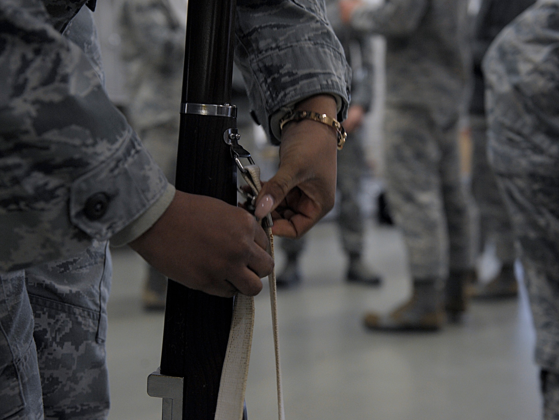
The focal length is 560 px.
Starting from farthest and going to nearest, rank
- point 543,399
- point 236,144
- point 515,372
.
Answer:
point 515,372
point 543,399
point 236,144

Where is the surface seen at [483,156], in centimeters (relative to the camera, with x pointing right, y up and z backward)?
(90, 24, -246)

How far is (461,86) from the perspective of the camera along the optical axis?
2.01 meters

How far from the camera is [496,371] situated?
1.56m

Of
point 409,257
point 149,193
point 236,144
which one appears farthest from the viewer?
point 409,257

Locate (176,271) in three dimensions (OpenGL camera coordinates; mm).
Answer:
(-77, -46, -415)

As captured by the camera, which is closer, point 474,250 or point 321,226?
point 474,250

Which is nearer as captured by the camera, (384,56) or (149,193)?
(149,193)

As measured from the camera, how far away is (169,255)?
411mm

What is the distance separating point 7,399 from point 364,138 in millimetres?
5609

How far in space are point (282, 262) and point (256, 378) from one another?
158cm

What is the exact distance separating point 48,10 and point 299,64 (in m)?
0.24

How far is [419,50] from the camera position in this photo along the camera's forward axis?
77.4 inches

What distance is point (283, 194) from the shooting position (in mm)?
494

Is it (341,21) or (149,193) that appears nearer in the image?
(149,193)

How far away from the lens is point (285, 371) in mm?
1580

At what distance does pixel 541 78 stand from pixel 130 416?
3.73 ft

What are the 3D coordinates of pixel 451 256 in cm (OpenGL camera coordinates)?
(65, -17, -209)

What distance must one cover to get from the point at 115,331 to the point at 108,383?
133 centimetres

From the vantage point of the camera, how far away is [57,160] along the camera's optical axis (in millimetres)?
370

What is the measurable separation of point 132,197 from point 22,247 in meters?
0.08

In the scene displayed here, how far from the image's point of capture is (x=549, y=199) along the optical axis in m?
1.00

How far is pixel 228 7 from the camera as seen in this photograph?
0.51 meters
